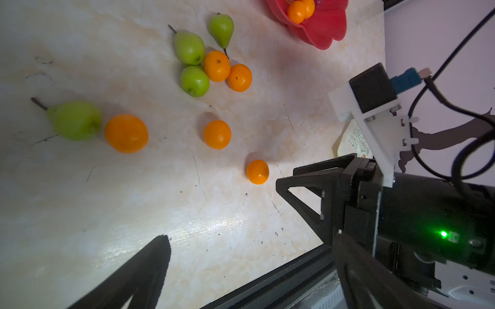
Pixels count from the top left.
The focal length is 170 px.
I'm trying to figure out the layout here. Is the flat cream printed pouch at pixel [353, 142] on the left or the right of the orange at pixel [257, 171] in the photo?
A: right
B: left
A
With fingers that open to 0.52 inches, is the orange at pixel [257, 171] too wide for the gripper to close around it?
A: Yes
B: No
A
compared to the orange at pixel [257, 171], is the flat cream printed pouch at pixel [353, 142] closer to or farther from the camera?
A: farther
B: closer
A
